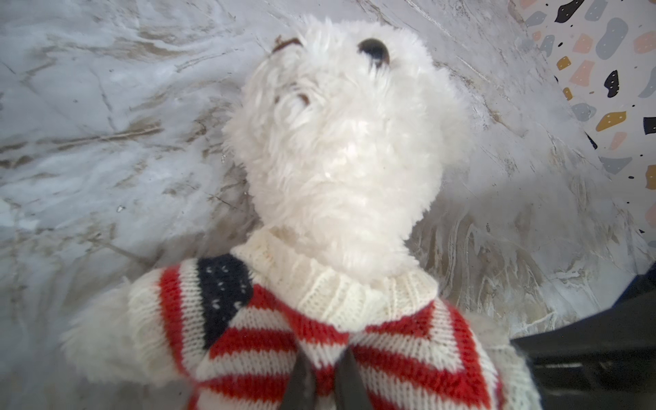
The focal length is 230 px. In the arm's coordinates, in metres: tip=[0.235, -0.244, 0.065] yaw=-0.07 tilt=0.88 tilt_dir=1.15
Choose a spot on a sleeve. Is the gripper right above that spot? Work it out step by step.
Sleeve: at (185, 302)
Spot straight below the gripper: (285, 333)
Gap right in the picture ≈ -0.051 m
Gap up in the picture ≈ 0.016 m
Picture right, in the arm's axes = (cos(yaw), sin(yaw)) = (cos(-0.07), sin(-0.07)) = (0.998, -0.070)
Picture up, in the arm's axes = (-sin(yaw), cos(yaw)) = (0.070, 0.998)
Move = gap right × picture right + gap up × picture up = -0.051 × (0.998, -0.070) + 0.016 × (0.070, 0.998) = (-0.050, 0.020) m
New position = tip + move = (0.235, -0.244) + (-0.050, 0.020) = (0.185, -0.224) m
Length of the move = √((-0.050)² + 0.020²) = 0.054 m
Lined up (within 0.02 m)? 0.054 ≥ 0.02, so no
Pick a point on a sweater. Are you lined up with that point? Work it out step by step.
Sweater: at (226, 315)
Spot straight below the gripper: (285, 333)
Gap right in the picture ≈ -0.037 m
Gap up in the picture ≈ 0.012 m
Picture right, in the arm's axes = (cos(yaw), sin(yaw)) = (cos(-0.07), sin(-0.07)) = (0.998, -0.070)
Picture up, in the arm's axes = (-sin(yaw), cos(yaw)) = (0.070, 0.998)
Move = gap right × picture right + gap up × picture up = -0.037 × (0.998, -0.070) + 0.012 × (0.070, 0.998) = (-0.036, 0.015) m
New position = tip + move = (0.235, -0.244) + (-0.036, 0.015) = (0.199, -0.229) m
Length of the move = √((-0.036)² + 0.015²) = 0.039 m
Lined up (within 0.02 m)? 0.039 ≥ 0.02, so no
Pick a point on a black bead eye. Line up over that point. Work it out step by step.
Black bead eye: at (372, 46)
Spot straight below the gripper: (285, 333)
Gap right in the picture ≈ 0.007 m
Gap up in the picture ≈ 0.113 m
Picture right, in the arm's axes = (cos(yaw), sin(yaw)) = (cos(-0.07), sin(-0.07)) = (0.998, -0.070)
Picture up, in the arm's axes = (-sin(yaw), cos(yaw)) = (0.070, 0.998)
Move = gap right × picture right + gap up × picture up = 0.007 × (0.998, -0.070) + 0.113 × (0.070, 0.998) = (0.015, 0.112) m
New position = tip + move = (0.235, -0.244) + (0.015, 0.112) = (0.250, -0.132) m
Length of the move = √(0.015² + 0.112²) = 0.113 m
Lined up before moving (within 0.02 m)? 0.113 ≥ 0.02, so no
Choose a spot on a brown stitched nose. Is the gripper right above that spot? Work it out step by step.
Brown stitched nose: at (295, 40)
Spot straight below the gripper: (285, 333)
Gap right in the picture ≈ -0.026 m, ignoring height (the point only appears right of the landing spot because of the viewpoint)
Gap up in the picture ≈ 0.103 m
Picture right, in the arm's axes = (cos(yaw), sin(yaw)) = (cos(-0.07), sin(-0.07)) = (0.998, -0.070)
Picture up, in the arm's axes = (-sin(yaw), cos(yaw)) = (0.070, 0.998)
Move = gap right × picture right + gap up × picture up = -0.026 × (0.998, -0.070) + 0.103 × (0.070, 0.998) = (-0.019, 0.105) m
New position = tip + move = (0.235, -0.244) + (-0.019, 0.105) = (0.216, -0.139) m
Length of the move = √((-0.019)² + 0.105²) = 0.107 m
Lined up (within 0.02 m)? 0.107 ≥ 0.02, so no
